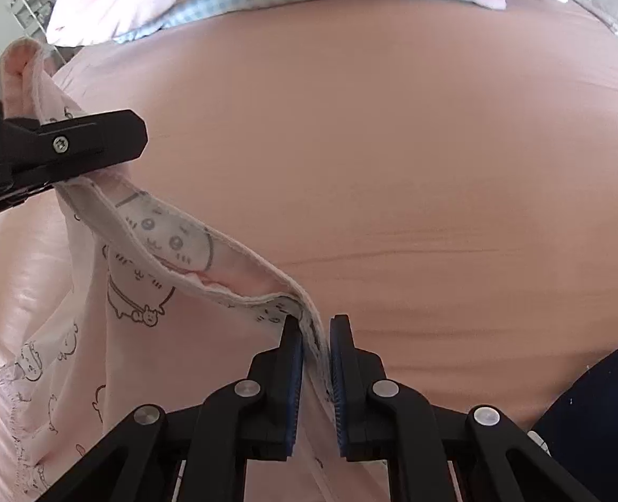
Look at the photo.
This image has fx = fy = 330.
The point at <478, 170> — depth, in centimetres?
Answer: 20.4
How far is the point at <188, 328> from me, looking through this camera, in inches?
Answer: 7.0
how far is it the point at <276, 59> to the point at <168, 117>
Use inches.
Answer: 5.7
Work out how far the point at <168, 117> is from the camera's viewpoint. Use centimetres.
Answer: 34.0
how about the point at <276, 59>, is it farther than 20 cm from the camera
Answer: Yes.
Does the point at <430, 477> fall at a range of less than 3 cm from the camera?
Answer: No.
